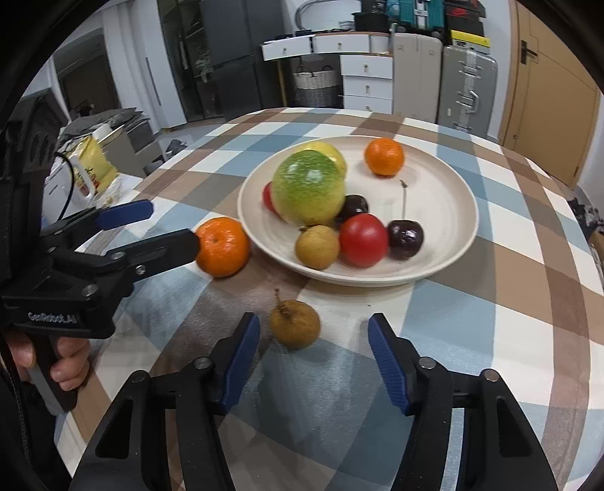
To slide the orange at (223,254) toward the red fruit at (363,236), which way should I push it, right or left, from the camera's view? -> right
If a strip of tape covers one side edge of the picture far enough to hide the red fruit at (363,236) but not the orange at (223,254), which edge is it on: right or left? -> right
